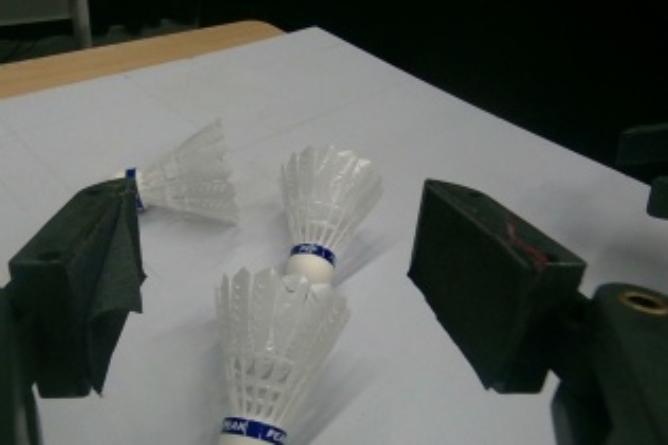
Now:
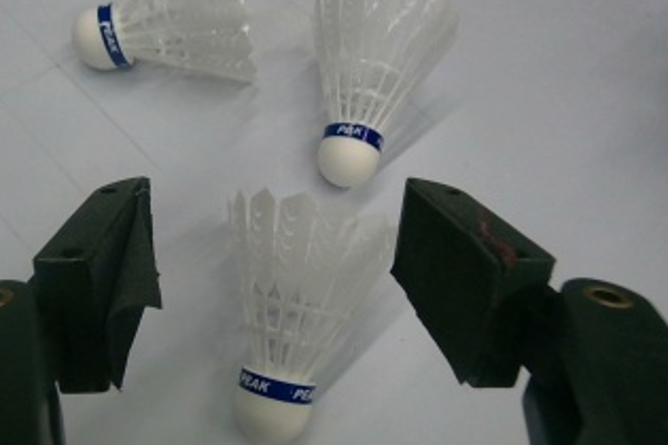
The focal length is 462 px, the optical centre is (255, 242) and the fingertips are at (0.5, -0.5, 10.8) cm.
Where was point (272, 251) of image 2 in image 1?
[248, 312]
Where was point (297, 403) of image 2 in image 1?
[271, 442]
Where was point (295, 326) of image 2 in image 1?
[267, 373]
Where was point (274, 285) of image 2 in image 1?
[250, 340]
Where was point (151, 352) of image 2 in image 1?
[144, 418]
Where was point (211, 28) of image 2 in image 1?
[206, 180]
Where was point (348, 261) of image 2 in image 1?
[306, 319]
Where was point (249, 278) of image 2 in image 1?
[230, 340]
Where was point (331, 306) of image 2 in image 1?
[296, 356]
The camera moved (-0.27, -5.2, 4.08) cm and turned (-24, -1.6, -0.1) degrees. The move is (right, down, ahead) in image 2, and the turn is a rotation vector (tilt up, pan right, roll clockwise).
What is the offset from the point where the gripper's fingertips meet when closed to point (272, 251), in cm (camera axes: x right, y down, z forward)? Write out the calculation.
In image 1: (248, 312)
Lens distortion: small
With the camera's turn undone = (248, 312) rotated by (24, 1.6, 0.1) degrees = (261, 115)
Disparity in y = 115 - 251 = -136 px
Pixels from centre = 115 - 242 = -127 px
Depth = (focal length · move down - pixels from centre · move ahead) / disparity = (462 · (-5.2) - (-127) · 4.08) / (-136) = (-2402.4 - (-518.16)) / (-136) = -1884.24 / (-136) = 13.9 cm
Right of the camera = (x - centre x) · depth / focal length = (272 - 255) · 13.9 / 462 = 0.5 cm
Down from the camera = (y - centre y) · depth / focal length = (251 - 242) · 13.9 / 462 = 0.3 cm
From the fingertips = (right, down, depth) - fingertips = (0.5, 0.3, 13.9) - (0.5, -0.5, 10.8) = (0.0, 0.8, 3.1) cm
Between the fingers? no
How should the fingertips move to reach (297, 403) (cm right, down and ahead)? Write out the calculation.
In image 1: (271, 442)
Lens distortion: small
With the camera's turn undone = (271, 442) rotated by (24, 1.6, 0.1) degrees = (282, 237)
Disparity in y = 237 - 403 = -166 px
Pixels from centre = 237 - 242 = -5 px
Depth = (focal length · move down - pixels from centre · move ahead) / disparity = (462 · (-5.2) - (-5) · 4.08) / (-166) = (-2402.4 - (-20.4)) / (-166) = -2382 / (-166) = 14.3 cm
Right of the camera = (x - centre x) · depth / focal length = (297 - 255) · 14.3 / 462 = 1.3 cm
Down from the camera = (y - centre y) · depth / focal length = (403 - 242) · 14.3 / 462 = 5.0 cm
From the fingertips = (right, down, depth) - fingertips = (1.3, 5.0, 14.3) - (0.5, -0.5, 10.8) = (0.8, 5.5, 3.5) cm
Between the fingers? no
